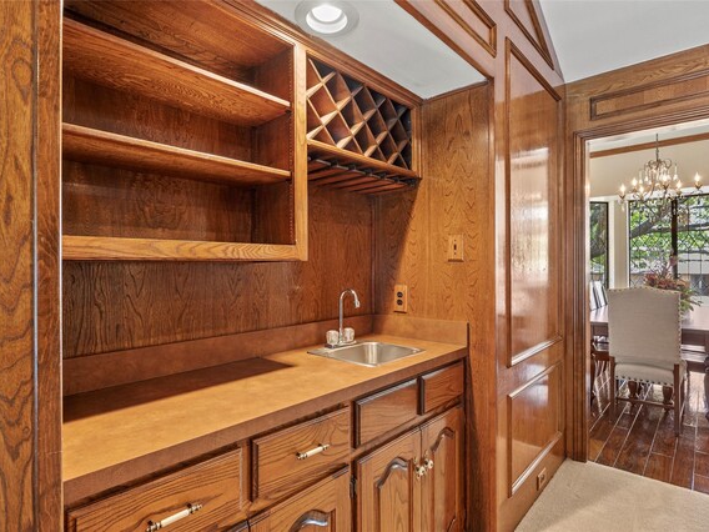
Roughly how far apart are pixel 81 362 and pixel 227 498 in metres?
0.65

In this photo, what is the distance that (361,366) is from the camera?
159 cm

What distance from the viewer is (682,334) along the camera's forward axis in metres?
3.13

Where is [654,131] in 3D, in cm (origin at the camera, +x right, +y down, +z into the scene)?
(177, -79, 245)

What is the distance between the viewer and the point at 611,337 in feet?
10.9

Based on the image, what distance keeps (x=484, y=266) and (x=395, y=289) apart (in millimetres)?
549

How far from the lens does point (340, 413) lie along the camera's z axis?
133 centimetres

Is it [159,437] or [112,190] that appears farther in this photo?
[112,190]

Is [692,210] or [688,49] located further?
[692,210]

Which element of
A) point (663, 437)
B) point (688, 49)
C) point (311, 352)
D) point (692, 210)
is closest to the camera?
point (311, 352)

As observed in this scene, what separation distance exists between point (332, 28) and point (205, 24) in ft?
1.57

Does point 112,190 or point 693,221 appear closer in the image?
point 112,190

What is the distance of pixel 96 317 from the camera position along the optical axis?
4.42 ft

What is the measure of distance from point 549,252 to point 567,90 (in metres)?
1.07

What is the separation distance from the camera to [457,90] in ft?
6.59

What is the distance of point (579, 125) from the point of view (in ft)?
8.59

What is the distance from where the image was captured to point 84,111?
131 cm

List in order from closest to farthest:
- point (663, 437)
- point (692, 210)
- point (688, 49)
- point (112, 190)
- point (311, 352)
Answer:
point (112, 190) → point (311, 352) → point (688, 49) → point (663, 437) → point (692, 210)

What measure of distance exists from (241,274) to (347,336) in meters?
0.60

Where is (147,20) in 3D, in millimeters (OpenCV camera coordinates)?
(-674, -801, 1357)

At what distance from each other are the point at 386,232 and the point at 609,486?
194 centimetres

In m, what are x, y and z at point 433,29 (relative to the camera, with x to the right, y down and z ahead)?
(0.28, -0.85, 1.49)

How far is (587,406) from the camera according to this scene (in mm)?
2713
